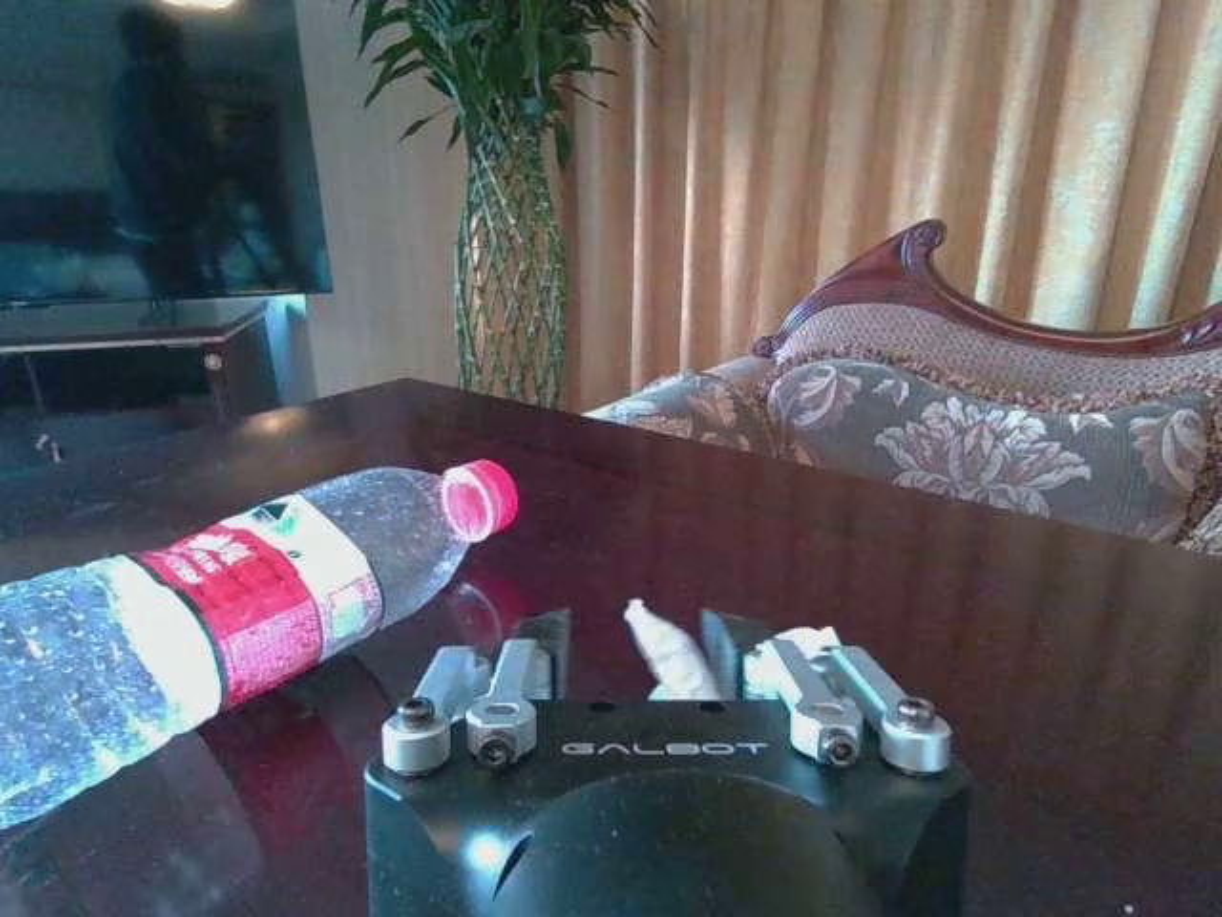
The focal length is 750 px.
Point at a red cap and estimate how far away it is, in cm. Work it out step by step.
Position in the image: (478, 488)
Edge pixels: (468, 464), (491, 533)
Apparent size = √((491 − 468)² + (533 − 464)²) = 73 px
Actual size ≈ 3.1 cm
Depth = focal length × actual size / apparent size = 750 × 3.1 / 73 = 31.8 cm
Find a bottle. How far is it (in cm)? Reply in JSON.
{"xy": [125, 650], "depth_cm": 19.8}
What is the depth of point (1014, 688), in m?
0.242
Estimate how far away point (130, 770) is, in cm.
22.0
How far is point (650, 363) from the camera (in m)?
2.548
